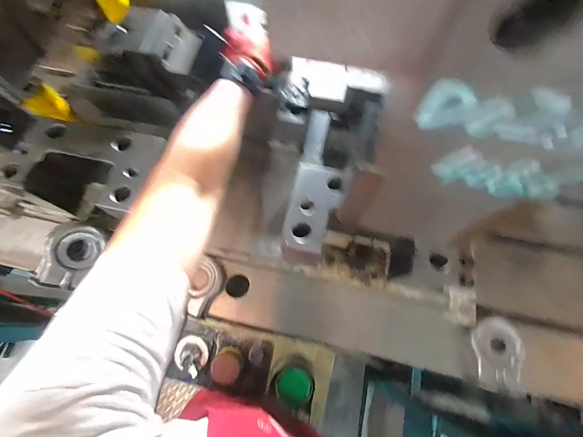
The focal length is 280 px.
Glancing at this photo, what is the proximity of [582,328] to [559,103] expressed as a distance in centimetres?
70.8

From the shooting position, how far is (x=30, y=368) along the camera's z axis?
165 millimetres

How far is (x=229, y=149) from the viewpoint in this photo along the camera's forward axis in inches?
12.27

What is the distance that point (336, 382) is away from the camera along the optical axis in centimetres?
114.4

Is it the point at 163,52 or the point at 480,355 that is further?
the point at 480,355

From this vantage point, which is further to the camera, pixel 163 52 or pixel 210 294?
pixel 210 294

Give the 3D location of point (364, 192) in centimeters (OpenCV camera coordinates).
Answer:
(5.3, -1.9, 20.5)

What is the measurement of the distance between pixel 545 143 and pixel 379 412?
144.2 centimetres

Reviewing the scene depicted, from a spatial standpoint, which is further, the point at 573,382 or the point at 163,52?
the point at 573,382

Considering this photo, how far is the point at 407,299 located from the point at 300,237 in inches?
11.85

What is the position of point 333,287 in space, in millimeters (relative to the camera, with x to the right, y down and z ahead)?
(85, 139, 574)

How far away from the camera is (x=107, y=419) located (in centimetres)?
15.4

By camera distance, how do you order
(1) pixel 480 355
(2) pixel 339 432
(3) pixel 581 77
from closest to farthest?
(3) pixel 581 77
(1) pixel 480 355
(2) pixel 339 432

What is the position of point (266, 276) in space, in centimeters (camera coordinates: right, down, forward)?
(-5.2, 11.8, 57.8)

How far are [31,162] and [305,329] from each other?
21.47 inches

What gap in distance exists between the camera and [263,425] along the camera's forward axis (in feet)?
0.884

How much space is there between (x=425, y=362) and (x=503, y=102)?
2.269 feet

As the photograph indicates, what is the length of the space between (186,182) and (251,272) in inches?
13.18

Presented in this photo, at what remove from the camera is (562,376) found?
571 millimetres

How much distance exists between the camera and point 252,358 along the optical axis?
1.800 ft

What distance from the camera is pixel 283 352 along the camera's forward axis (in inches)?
21.84

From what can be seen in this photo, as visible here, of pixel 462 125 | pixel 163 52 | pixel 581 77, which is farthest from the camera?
pixel 163 52

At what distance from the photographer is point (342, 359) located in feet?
3.887
